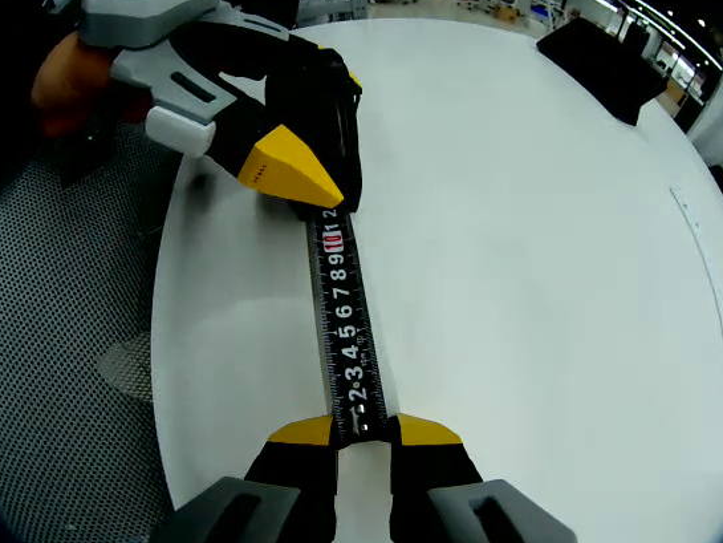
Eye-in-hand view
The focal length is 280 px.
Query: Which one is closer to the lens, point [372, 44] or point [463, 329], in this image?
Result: point [463, 329]
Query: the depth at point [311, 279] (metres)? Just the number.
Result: 0.158
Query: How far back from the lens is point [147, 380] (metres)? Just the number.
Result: 0.139
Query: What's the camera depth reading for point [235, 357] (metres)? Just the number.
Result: 0.141
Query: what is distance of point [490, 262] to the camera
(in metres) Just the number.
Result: 0.156
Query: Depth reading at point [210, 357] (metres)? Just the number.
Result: 0.142
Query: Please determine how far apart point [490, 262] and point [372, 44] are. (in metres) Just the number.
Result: 0.333
